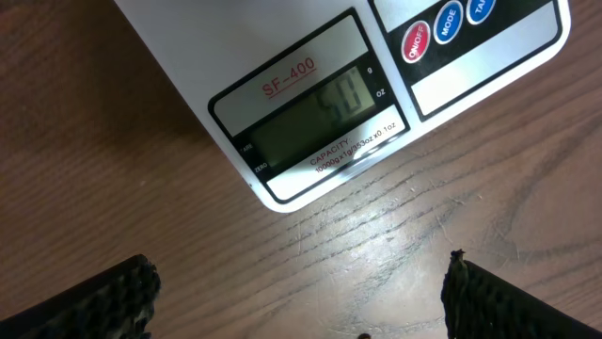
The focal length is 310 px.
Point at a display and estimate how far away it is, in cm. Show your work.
Position in the image: (323, 116)
Edges: (261, 155), (367, 87)
Span in pixels = √((367 − 261)² + (155 − 87)²) = 126 px
Physical span ≈ 5.2 cm
Depth = focal length × physical span ÷ span in pixels = 310 × 5.2 ÷ 126 = 12.8 cm
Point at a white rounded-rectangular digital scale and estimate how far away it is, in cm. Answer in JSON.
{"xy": [316, 80], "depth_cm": 12.3}
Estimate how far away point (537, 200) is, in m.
0.166
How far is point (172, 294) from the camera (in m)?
0.169
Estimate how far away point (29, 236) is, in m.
0.155
